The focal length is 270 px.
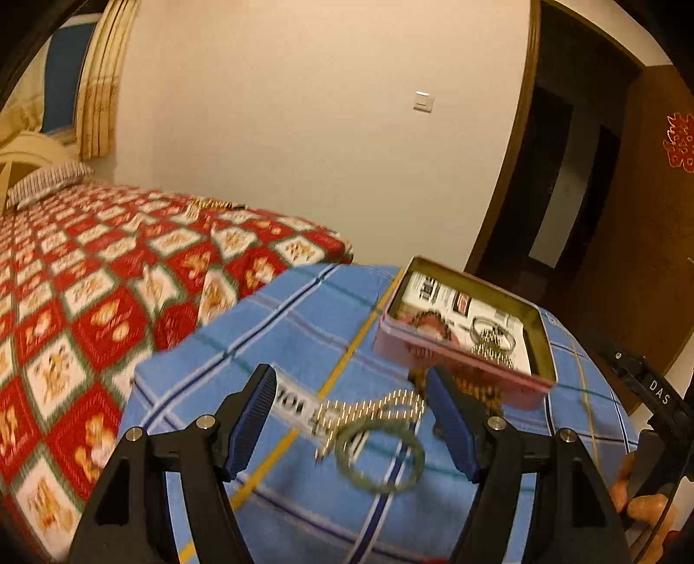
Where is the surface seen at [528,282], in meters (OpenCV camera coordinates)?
(1.939, -0.177, 2.419)

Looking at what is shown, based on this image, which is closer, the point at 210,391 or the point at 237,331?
the point at 210,391

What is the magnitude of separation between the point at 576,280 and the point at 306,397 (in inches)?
75.06

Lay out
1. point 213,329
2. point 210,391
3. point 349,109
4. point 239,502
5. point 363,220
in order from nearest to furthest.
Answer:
point 239,502, point 210,391, point 213,329, point 349,109, point 363,220

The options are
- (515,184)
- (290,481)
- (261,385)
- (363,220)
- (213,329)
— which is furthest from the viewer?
(515,184)

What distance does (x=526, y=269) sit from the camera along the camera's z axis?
2755 mm

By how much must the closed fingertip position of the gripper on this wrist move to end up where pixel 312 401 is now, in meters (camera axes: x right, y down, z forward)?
(-0.029, 0.048, 0.072)

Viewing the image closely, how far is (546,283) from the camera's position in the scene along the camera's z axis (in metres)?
2.560

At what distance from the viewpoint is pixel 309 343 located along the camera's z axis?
0.814 ft

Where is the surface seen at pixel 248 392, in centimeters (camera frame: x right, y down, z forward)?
(-3.8, 3.5, 9.1)

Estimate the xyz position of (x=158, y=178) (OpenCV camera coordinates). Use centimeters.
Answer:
(-155.6, -98.0, 159.3)

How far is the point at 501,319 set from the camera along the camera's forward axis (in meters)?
0.340

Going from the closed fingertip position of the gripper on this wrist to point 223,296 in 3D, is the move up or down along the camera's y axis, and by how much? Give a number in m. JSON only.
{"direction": "up", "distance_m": 0.037}

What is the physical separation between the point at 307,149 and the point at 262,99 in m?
0.442

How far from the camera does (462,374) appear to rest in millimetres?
230

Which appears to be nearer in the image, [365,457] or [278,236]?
[365,457]

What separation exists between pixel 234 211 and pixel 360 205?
0.913 metres

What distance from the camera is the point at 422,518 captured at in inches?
5.24

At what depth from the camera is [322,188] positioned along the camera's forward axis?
1357 millimetres

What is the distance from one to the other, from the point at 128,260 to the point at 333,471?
385mm

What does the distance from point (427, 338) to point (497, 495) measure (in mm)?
189

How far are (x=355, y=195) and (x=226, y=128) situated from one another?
3.108 feet

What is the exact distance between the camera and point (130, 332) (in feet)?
0.680

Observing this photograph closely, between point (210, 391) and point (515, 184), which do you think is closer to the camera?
point (210, 391)

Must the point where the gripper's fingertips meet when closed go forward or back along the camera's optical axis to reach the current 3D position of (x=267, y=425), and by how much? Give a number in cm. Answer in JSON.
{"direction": "forward", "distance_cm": 4.1}

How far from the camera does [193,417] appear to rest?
0.487 ft

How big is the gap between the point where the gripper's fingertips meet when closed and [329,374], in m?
0.105
